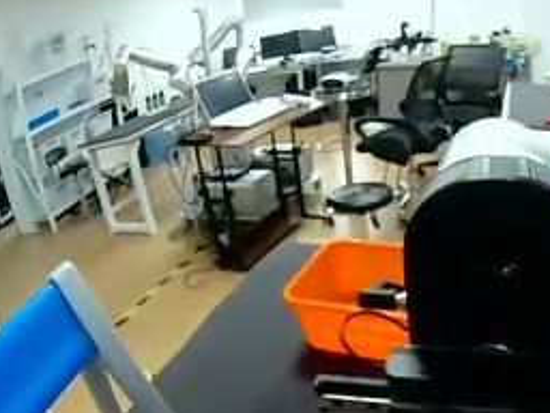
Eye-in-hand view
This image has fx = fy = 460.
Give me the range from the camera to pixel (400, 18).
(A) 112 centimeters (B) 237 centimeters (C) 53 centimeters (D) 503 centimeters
(D)

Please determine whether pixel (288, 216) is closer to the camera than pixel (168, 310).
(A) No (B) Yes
(A)

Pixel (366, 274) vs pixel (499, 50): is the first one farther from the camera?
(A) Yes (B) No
(B)

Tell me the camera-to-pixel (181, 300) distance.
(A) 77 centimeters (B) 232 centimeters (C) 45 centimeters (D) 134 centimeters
(B)

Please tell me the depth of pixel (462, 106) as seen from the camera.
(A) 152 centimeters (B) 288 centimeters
(B)

